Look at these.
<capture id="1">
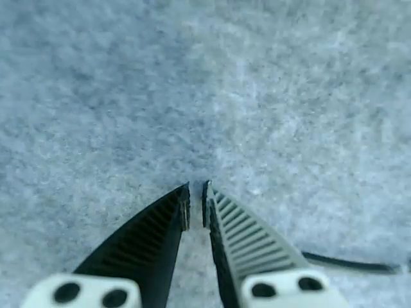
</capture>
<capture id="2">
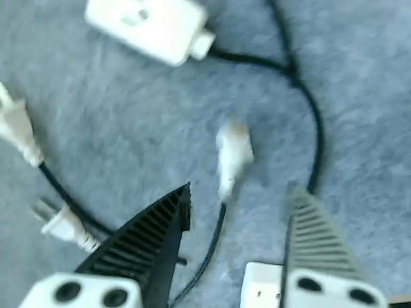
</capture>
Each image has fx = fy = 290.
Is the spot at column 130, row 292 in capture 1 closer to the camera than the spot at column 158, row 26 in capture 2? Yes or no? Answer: yes
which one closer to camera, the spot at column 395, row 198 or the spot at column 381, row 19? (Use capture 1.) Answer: the spot at column 381, row 19
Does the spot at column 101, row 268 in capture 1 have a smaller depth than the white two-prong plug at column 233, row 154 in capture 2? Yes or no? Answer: yes
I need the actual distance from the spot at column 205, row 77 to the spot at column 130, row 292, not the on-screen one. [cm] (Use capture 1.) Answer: 8.7 centimeters
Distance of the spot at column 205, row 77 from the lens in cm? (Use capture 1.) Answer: 12.4 centimeters
